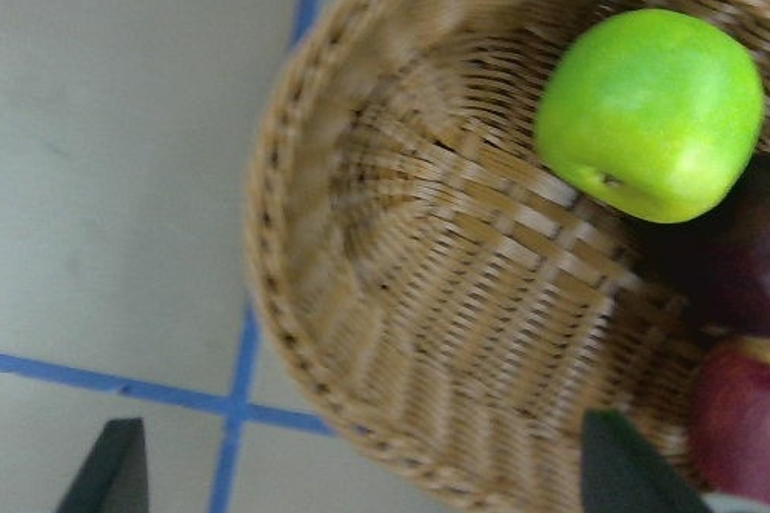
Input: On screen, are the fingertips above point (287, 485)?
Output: Yes.
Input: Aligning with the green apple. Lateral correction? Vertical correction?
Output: Right: 5 in, then up: 3 in.
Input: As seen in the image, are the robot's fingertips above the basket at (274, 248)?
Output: No.
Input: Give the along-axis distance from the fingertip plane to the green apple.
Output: About 5 in.
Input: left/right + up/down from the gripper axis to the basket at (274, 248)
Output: Left: 1 in, then up: 1 in.
